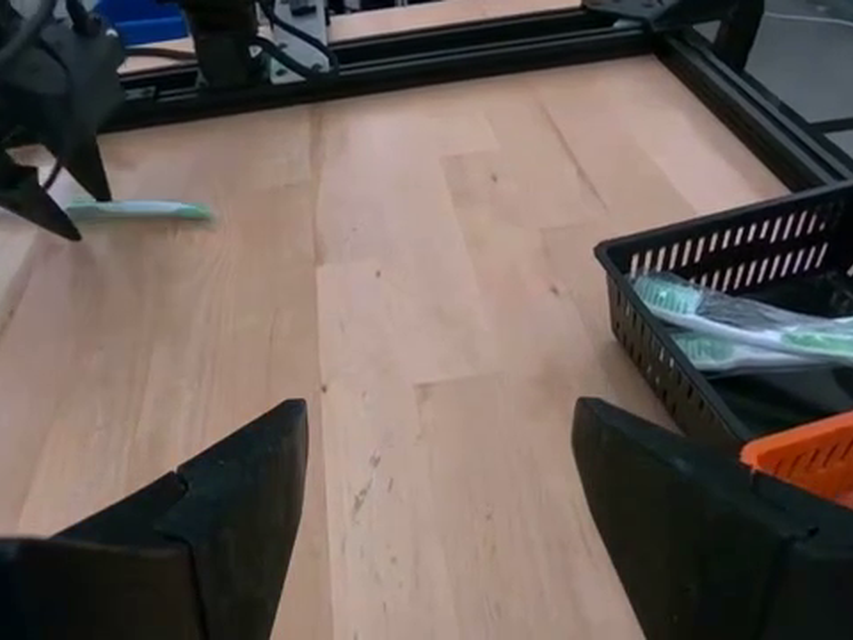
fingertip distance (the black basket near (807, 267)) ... 28.7cm
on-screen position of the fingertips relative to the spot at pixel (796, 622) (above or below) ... above
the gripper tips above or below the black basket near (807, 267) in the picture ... below
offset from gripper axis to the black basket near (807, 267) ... right: 21.1cm and down: 2.2cm
